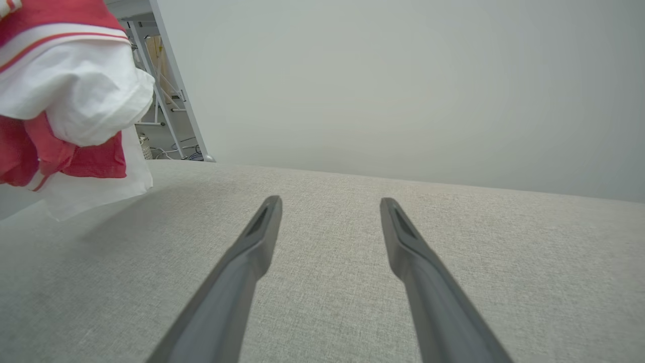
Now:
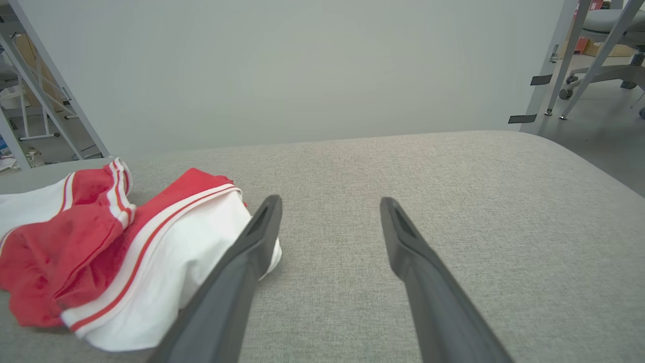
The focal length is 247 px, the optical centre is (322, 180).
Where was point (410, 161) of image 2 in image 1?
[571, 237]
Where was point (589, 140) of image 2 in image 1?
out of view
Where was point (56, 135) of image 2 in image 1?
[162, 124]
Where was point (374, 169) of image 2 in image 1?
[523, 240]
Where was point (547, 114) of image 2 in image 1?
out of view
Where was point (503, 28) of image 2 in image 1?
out of view
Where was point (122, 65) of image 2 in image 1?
[235, 75]
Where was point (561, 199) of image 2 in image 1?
out of view
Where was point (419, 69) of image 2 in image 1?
[560, 109]
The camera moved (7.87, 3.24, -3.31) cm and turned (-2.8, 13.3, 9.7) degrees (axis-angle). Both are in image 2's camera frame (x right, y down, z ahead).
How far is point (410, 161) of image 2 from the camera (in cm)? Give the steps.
Same point in image 1: (571, 237)
Lens distortion: too large to triangulate
Depth ≈ 32.9 cm
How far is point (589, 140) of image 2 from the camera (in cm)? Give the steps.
Same point in image 1: out of view, so can't triangulate
Depth ≈ 106.2 cm
